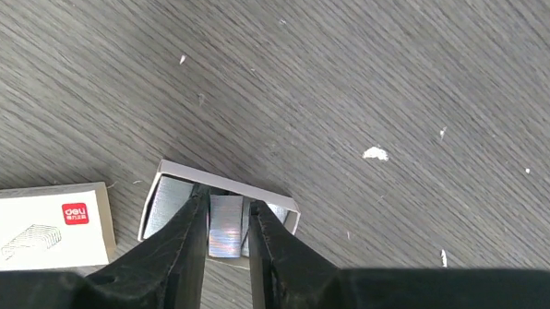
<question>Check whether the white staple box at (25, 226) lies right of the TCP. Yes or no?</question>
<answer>no</answer>
